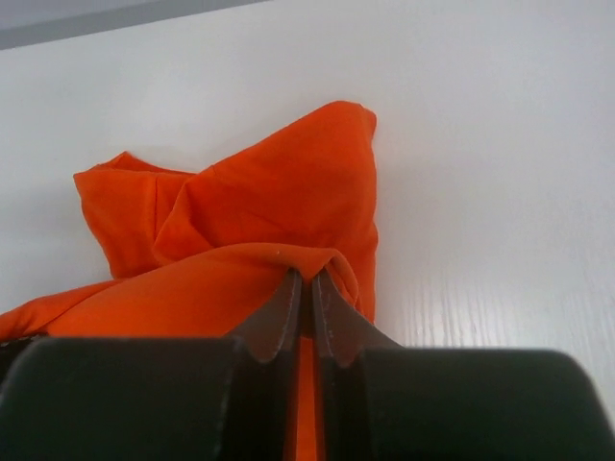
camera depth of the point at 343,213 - 23.4 cm.
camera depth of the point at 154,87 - 29.7 cm.
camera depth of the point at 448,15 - 26.5 cm.
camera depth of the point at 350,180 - 23.3 cm.
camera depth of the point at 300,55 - 28.0 cm.
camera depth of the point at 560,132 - 24.0 cm.
